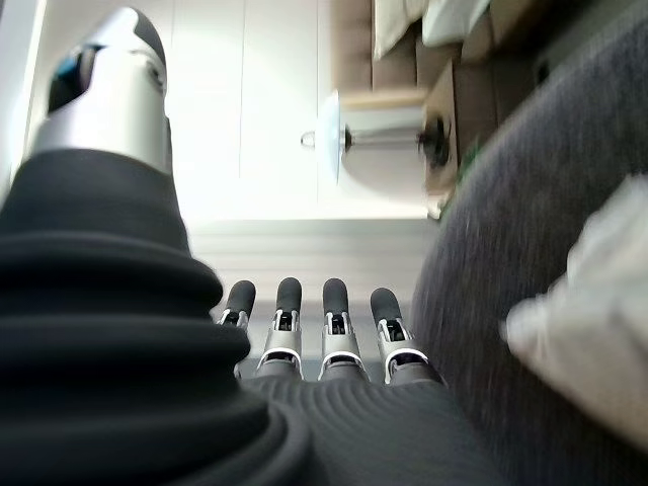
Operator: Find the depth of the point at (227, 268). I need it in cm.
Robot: 136
